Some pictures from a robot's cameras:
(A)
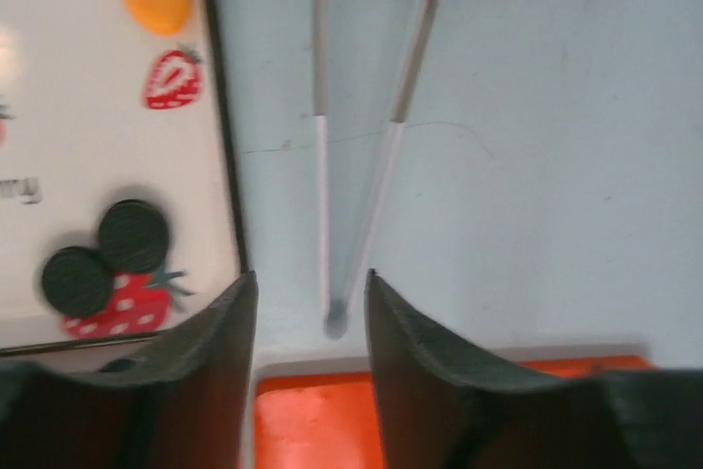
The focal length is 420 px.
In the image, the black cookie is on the left.
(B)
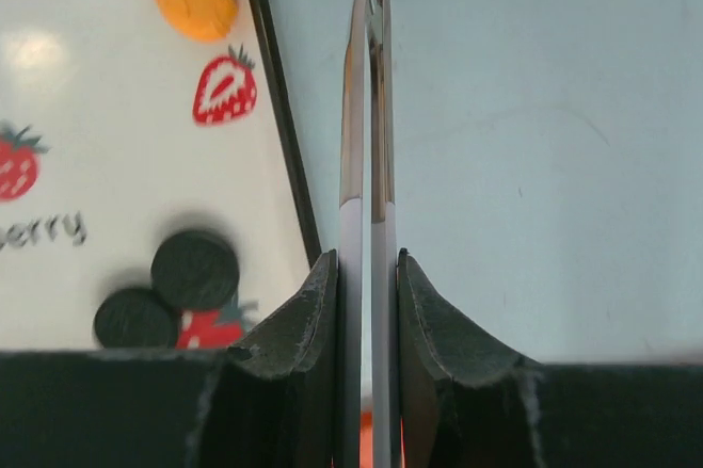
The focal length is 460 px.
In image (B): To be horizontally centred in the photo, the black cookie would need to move right.
